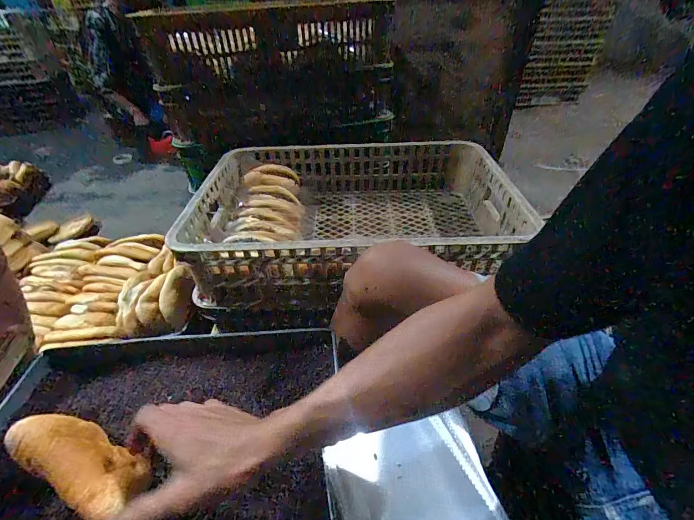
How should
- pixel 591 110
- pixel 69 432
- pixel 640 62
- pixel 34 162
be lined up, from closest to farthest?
pixel 69 432, pixel 640 62, pixel 591 110, pixel 34 162

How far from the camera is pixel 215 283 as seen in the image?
579mm

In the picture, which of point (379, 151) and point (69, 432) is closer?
point (69, 432)

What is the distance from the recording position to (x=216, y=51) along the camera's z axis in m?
0.768

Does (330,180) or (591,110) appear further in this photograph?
(330,180)

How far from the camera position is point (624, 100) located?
16.62 inches

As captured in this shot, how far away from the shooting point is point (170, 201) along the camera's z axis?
161.1 centimetres

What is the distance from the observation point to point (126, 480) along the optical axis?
31.8 cm

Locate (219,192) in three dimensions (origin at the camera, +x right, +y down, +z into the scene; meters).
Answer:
(-0.266, -0.142, 0.713)

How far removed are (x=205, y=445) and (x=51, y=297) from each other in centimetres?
71.6

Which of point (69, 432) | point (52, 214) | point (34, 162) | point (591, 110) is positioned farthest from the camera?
point (52, 214)

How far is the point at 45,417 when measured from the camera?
33.9 centimetres

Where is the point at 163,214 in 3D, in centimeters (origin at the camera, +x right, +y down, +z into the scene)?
(-89.4, -22.4, 165.3)

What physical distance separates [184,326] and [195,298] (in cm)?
15.7

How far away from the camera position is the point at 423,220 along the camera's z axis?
31.28 inches

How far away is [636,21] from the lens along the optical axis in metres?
0.347

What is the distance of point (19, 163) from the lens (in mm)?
1403

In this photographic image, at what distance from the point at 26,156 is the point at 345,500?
1.808m

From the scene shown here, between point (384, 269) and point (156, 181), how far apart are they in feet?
4.753

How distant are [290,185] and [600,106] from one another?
0.588 meters

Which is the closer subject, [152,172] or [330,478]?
[330,478]

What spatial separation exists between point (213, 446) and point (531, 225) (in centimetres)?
54.4

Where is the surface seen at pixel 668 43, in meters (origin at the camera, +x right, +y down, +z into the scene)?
(0.357, -0.240, 0.376)
